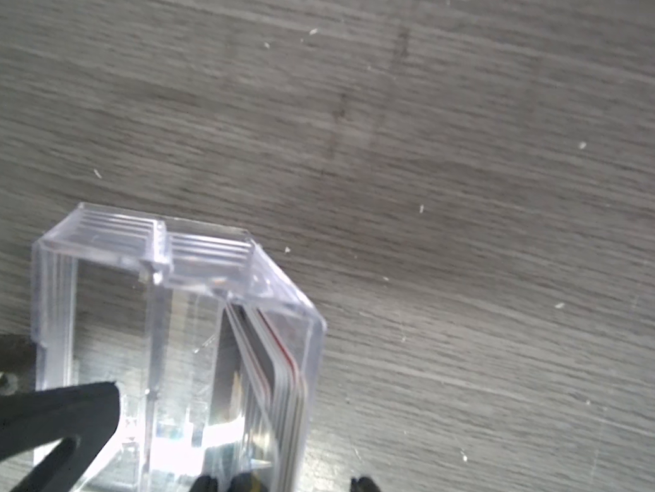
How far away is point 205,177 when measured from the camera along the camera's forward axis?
0.133 m

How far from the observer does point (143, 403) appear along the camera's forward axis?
0.143m

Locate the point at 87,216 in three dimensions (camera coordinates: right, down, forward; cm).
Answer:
(-7.9, -0.9, 13.3)

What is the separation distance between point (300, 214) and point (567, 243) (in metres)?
0.084

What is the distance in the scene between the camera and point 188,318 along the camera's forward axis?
13.7cm

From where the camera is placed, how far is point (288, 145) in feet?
0.435

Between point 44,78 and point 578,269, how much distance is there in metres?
0.177

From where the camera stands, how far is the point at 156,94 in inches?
5.09

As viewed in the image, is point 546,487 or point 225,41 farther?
point 546,487

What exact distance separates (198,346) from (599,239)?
0.132 metres

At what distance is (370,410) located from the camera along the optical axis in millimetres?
147

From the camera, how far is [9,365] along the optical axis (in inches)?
4.68

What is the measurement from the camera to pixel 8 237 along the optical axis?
0.134m

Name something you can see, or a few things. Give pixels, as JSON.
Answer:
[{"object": "credit cards", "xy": [291, 397]}]

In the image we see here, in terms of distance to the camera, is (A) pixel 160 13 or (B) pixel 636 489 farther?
(B) pixel 636 489

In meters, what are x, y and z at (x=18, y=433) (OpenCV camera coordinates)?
(-0.069, 0.039, 0.087)

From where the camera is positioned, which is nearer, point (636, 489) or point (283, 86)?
point (283, 86)

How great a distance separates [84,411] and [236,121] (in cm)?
8.8
